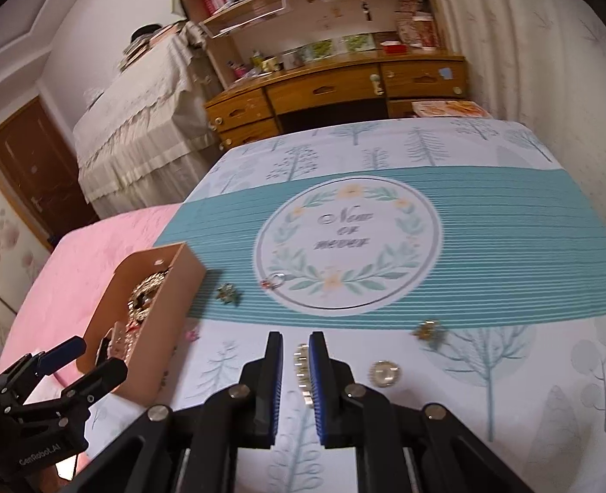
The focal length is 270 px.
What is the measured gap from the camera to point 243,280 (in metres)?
0.27

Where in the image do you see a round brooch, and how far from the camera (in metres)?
(384, 374), 0.162 metres

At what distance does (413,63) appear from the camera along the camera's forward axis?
76.0 cm

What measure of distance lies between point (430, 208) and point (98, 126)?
217.9cm

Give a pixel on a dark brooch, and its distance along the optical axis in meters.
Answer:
(228,294), 0.250 meters

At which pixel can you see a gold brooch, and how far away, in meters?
(428,330), 0.162 meters

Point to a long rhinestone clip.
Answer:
(303, 368)

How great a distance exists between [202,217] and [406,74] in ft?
3.04

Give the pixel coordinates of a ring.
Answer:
(274, 281)

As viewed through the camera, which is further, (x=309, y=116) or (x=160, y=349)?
(x=309, y=116)

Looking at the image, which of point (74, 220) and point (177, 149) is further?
point (74, 220)

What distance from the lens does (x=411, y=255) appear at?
227 mm

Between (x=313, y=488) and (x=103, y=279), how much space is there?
2.726 feet

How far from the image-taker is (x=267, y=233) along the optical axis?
12.36 inches

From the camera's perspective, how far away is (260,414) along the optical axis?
70 mm

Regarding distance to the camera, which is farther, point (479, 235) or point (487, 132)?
point (487, 132)

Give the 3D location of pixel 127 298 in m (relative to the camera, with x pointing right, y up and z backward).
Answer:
(-0.244, -0.067, -0.303)

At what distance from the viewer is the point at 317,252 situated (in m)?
0.27

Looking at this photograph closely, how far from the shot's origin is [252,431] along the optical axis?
64 millimetres

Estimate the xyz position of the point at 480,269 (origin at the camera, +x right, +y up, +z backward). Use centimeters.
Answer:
(15.5, -1.6, -19.2)

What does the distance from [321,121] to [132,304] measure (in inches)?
41.95

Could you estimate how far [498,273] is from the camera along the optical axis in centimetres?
18.2
